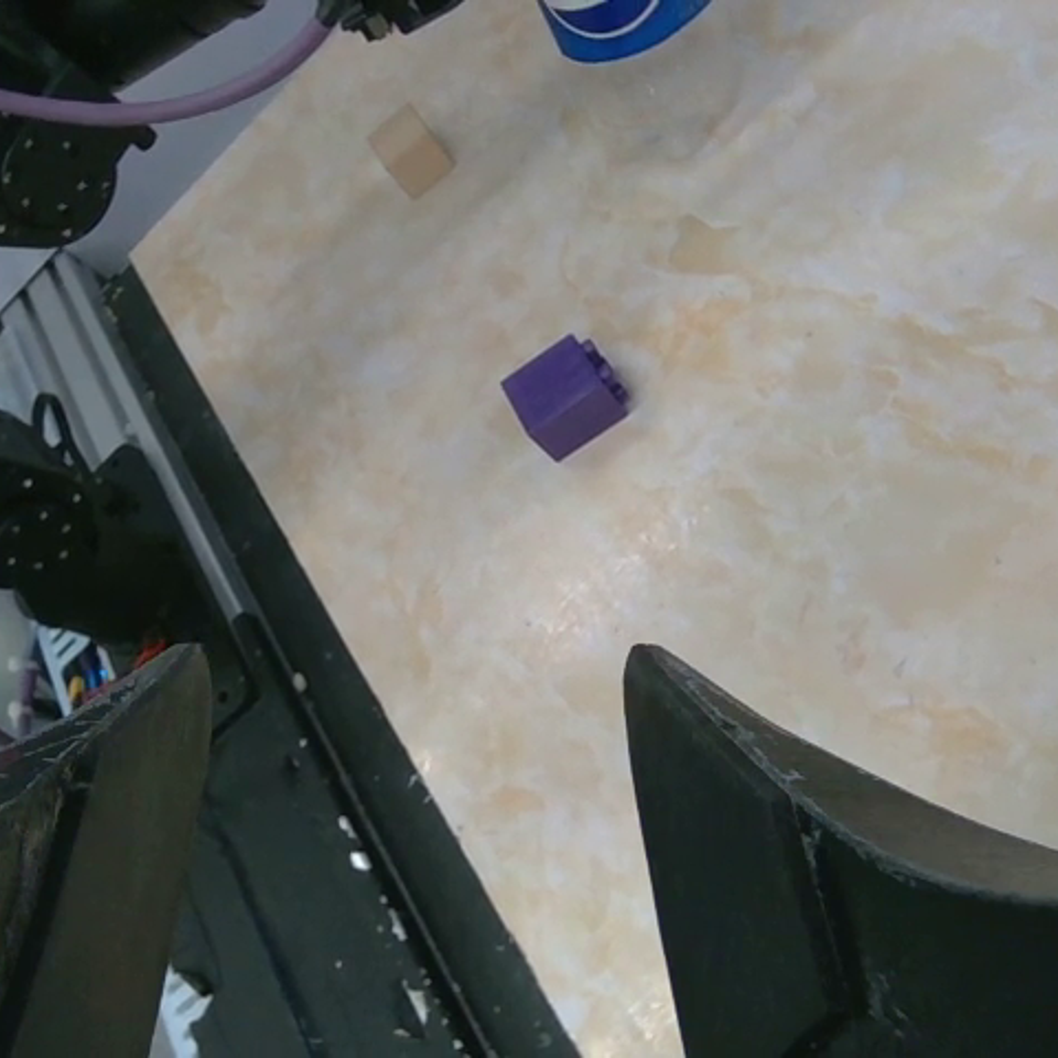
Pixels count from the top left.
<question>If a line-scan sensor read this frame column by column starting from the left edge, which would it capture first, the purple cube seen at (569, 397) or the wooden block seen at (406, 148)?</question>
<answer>the wooden block</answer>
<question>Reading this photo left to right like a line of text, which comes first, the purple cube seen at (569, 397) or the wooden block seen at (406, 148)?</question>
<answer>the wooden block</answer>
